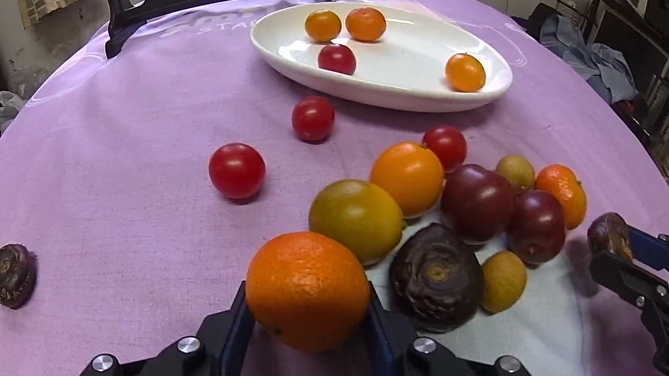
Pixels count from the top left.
For it to be horizontally centred in the picture, the purple cloth at (x=98, y=179) would have to travel to the right.
If the robot picked up the big orange at (x=308, y=291), it would carry it to the purple cloth at (x=98, y=179) by moving it to the left in the frame.
If the robot picked up the white plate at (x=401, y=71), it would carry it to the purple cloth at (x=98, y=179) by moving it to the left in the frame.
the white plate at (x=401, y=71) is the destination; in depth from the camera, the big orange at (x=308, y=291) goes farther
The answer for where the purple cloth at (x=98, y=179) is vertically in the image relative to the big orange at (x=308, y=291) is up.
the depth move for the purple cloth at (x=98, y=179) to reach the big orange at (x=308, y=291), relative to the camera, is closer
Sliding the purple cloth at (x=98, y=179) over to the white plate at (x=401, y=71) would move it in the image in this vertical direction: up.
